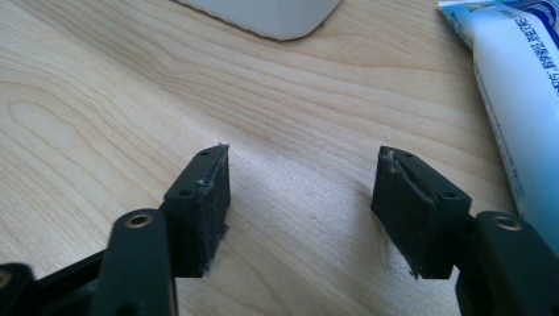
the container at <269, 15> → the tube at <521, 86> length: 10.6 cm
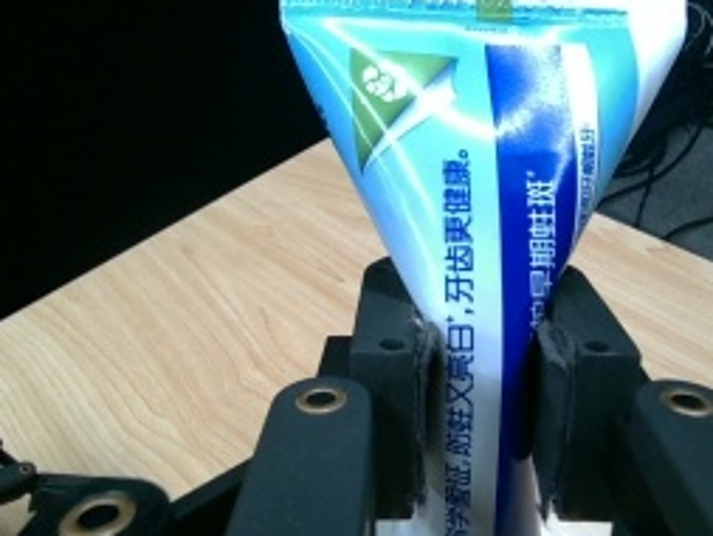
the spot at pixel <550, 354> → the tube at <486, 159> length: 2.7 cm
